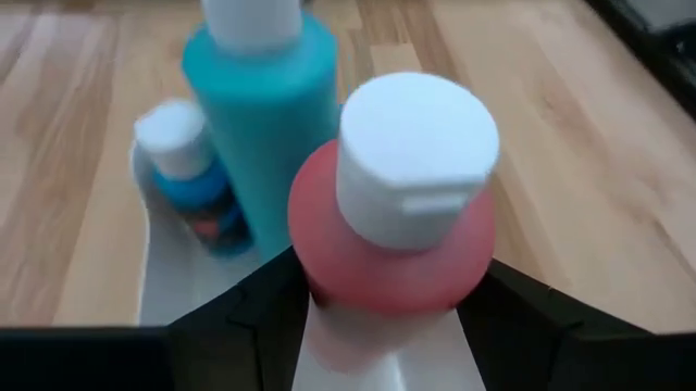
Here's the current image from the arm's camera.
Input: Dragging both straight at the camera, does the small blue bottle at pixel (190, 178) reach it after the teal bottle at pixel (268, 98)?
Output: yes
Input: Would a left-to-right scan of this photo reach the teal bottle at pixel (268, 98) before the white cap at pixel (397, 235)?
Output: yes
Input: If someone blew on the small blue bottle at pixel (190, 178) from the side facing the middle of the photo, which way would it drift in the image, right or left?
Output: left
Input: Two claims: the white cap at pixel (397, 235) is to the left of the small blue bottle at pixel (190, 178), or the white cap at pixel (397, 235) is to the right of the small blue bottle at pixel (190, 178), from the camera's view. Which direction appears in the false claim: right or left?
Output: left
